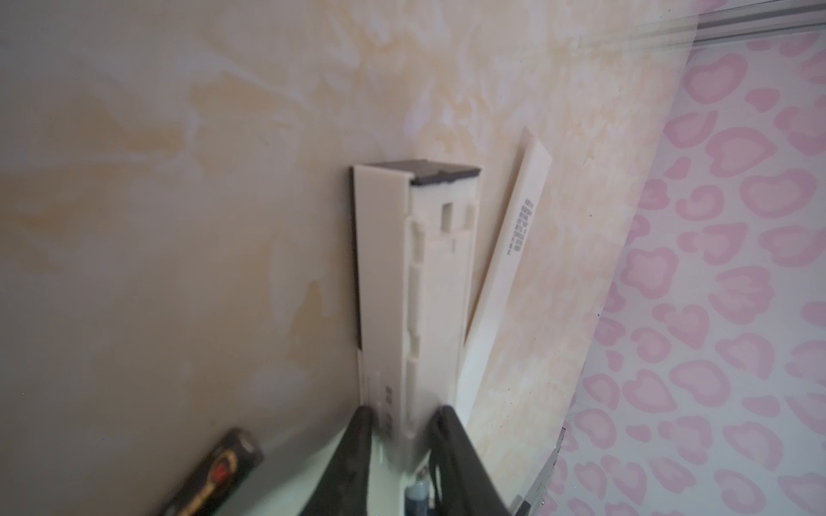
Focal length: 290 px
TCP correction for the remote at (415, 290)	0 inches right, 2 inches up.
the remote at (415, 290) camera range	3 inches.
